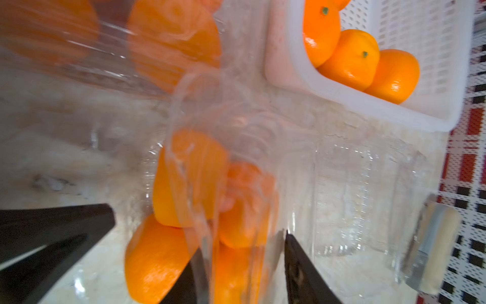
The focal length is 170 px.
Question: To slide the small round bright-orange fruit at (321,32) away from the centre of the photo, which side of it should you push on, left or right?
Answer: left

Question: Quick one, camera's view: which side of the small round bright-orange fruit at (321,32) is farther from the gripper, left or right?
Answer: right

